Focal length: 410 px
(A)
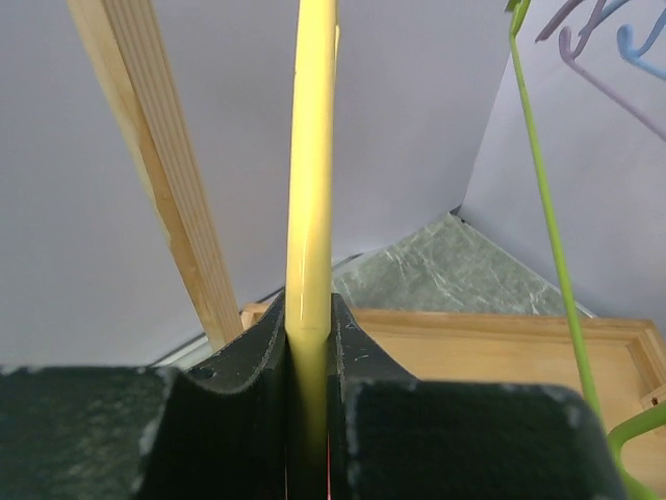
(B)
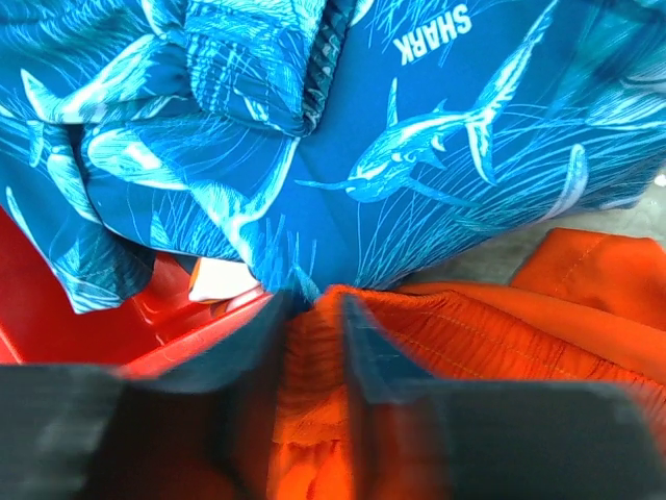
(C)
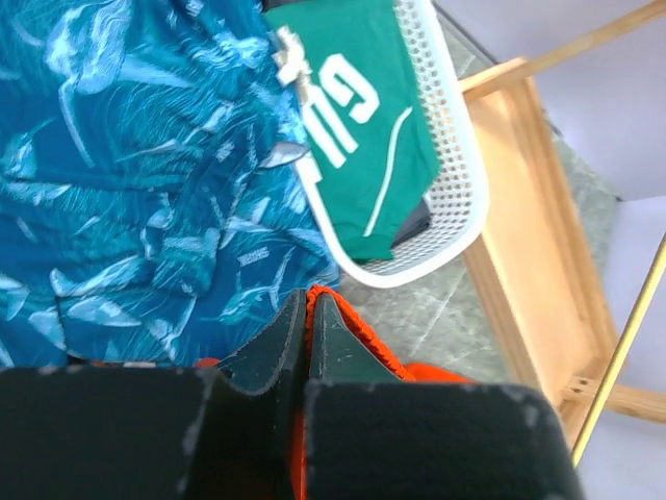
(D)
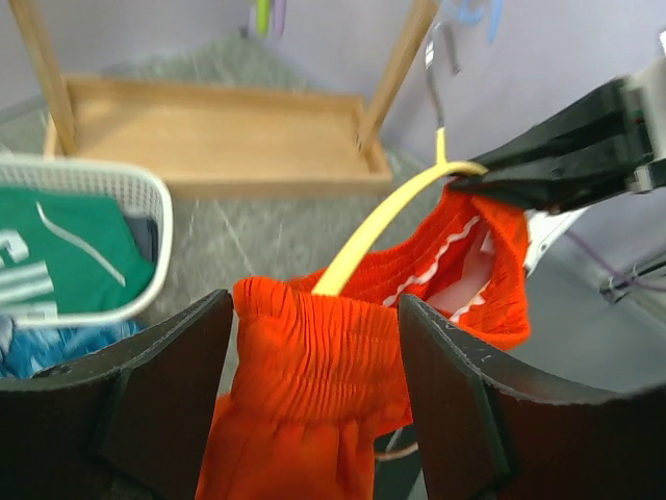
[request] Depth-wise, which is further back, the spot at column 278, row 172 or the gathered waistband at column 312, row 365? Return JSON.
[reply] {"result": "spot at column 278, row 172"}
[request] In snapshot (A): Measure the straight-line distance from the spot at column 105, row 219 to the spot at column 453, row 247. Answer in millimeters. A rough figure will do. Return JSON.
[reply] {"result_mm": 544}
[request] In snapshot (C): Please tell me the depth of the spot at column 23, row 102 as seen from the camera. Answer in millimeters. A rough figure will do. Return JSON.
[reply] {"result_mm": 245}
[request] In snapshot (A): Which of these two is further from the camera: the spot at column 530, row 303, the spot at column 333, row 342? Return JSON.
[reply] {"result": "spot at column 530, row 303"}
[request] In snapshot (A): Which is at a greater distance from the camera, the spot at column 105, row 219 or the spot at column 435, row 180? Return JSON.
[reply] {"result": "spot at column 435, row 180"}
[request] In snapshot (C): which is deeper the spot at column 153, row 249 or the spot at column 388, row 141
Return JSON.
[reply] {"result": "spot at column 388, row 141"}
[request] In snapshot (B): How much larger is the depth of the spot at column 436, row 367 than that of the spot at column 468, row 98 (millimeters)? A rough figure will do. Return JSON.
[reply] {"result_mm": 51}
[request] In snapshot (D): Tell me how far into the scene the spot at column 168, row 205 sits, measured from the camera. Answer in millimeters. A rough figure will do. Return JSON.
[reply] {"result_mm": 566}
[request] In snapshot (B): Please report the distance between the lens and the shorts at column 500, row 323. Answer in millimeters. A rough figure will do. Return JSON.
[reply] {"result_mm": 188}
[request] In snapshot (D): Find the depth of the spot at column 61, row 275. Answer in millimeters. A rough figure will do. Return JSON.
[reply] {"result_mm": 510}
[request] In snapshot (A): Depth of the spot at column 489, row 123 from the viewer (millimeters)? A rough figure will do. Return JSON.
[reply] {"result_mm": 674}
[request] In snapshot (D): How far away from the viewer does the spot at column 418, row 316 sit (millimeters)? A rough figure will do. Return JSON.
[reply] {"result_mm": 120}
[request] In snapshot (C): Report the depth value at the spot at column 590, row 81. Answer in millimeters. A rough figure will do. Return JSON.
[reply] {"result_mm": 657}
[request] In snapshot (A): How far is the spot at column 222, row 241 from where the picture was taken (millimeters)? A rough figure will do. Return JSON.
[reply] {"result_mm": 516}
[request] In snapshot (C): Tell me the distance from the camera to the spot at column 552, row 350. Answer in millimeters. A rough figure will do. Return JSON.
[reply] {"result_mm": 688}
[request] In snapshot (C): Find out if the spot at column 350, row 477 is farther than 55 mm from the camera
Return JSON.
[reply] {"result": false}
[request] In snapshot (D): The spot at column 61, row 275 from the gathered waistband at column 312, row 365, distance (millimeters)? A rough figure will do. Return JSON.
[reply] {"result_mm": 505}
